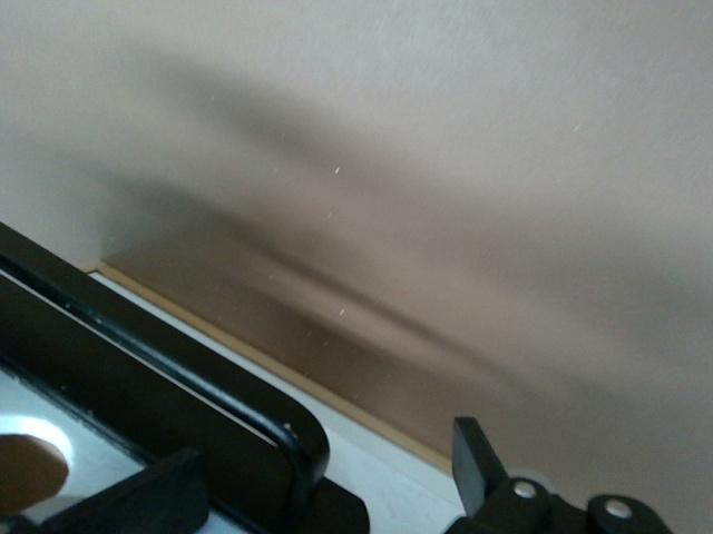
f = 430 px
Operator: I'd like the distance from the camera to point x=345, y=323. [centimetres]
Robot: About 28.5 cm from the camera.
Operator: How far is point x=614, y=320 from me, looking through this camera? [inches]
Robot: Roughly 8.9 in.
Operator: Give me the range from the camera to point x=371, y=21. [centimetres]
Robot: It's 22.5 cm away.
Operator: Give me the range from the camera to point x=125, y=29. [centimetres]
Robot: 27.6 cm.
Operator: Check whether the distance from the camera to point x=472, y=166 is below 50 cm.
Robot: Yes
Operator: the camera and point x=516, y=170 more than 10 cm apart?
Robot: Yes
